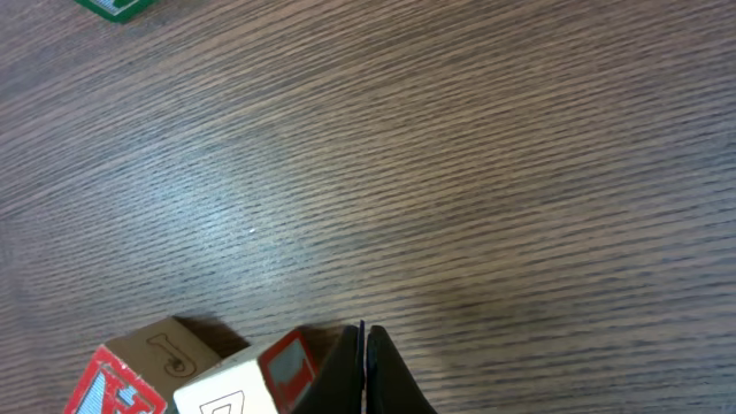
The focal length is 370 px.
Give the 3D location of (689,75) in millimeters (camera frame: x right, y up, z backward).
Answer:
(92, 37, -105)

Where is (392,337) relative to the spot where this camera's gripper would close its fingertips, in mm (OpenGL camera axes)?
(9, -9, -28)

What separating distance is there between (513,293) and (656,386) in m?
0.046

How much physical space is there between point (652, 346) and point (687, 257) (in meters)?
0.027

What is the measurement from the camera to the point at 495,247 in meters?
0.116

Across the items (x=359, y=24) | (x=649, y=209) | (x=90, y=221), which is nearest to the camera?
(x=649, y=209)

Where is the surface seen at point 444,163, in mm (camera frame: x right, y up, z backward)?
(26, 14, -120)

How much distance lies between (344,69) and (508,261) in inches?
3.28

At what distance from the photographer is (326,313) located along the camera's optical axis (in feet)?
0.420

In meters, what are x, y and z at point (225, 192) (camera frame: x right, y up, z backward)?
(-0.051, 0.005, -0.137)

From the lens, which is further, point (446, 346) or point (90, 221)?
point (90, 221)

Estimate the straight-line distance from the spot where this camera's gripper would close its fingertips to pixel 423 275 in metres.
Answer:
0.035

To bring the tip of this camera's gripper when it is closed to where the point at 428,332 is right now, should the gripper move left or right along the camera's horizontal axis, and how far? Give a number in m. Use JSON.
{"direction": "right", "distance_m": 0.021}

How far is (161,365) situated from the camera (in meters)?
0.118

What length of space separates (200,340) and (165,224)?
0.046 m

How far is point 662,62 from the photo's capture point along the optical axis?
0.106 meters

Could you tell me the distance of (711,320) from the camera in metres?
0.103

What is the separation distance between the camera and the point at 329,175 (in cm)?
12.9

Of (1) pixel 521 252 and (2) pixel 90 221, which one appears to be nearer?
(1) pixel 521 252

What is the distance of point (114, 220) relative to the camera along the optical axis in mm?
149

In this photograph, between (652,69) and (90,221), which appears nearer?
(652,69)

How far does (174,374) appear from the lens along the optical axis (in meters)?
0.118

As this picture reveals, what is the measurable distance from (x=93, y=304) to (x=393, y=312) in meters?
0.124

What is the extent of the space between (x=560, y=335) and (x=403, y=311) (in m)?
0.048

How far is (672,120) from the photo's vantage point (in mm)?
106

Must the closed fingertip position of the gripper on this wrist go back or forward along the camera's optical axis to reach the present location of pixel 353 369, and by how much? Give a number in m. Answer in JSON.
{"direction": "back", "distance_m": 0.026}

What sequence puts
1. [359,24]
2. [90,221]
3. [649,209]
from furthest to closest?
[90,221], [359,24], [649,209]
